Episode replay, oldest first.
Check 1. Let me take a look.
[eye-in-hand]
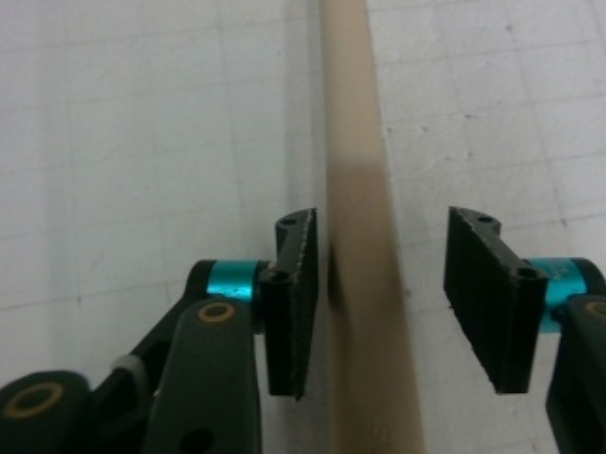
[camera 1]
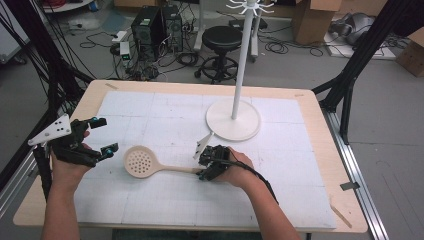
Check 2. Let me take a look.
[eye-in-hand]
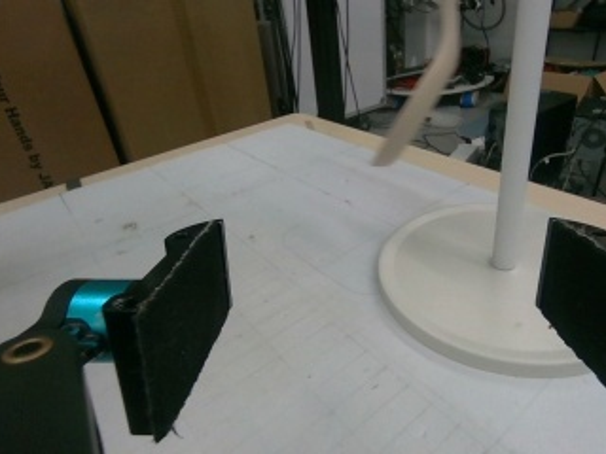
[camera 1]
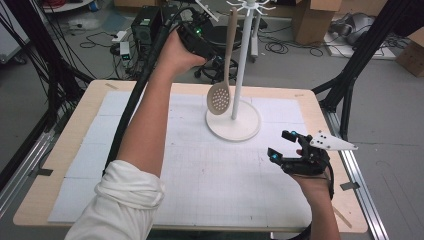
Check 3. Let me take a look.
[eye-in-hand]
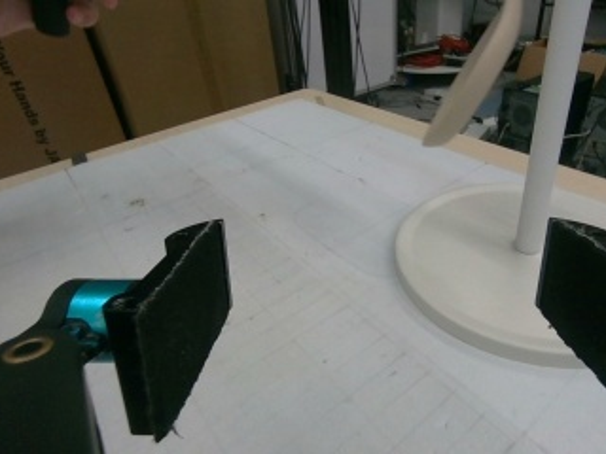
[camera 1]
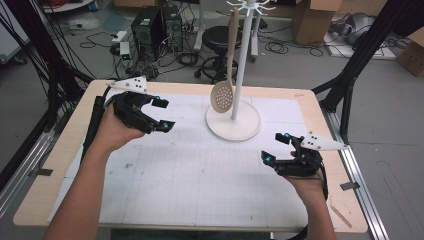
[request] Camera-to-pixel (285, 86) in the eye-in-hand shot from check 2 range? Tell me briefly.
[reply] 1955 mm or so.
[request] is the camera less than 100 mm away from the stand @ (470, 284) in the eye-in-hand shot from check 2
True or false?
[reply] false
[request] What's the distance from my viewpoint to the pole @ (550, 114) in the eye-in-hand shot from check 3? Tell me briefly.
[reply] Approximately 248 mm.
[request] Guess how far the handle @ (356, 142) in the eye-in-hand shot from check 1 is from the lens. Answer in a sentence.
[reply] It's roughly 115 mm from the lens.
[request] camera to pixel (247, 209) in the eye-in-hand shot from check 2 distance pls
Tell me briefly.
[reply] Looks like 497 mm.
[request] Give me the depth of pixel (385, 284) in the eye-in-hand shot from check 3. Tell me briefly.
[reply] Approximately 314 mm.
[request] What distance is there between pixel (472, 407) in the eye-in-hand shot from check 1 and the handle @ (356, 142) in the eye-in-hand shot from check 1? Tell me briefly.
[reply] Around 81 mm, point to point.
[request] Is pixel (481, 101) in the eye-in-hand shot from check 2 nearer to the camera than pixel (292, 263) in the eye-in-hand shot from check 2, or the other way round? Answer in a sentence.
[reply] Pixel (292, 263) in the eye-in-hand shot from check 2 is closer to the camera.
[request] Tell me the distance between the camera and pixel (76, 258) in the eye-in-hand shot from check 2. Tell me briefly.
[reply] Roughly 450 mm from the viewpoint.
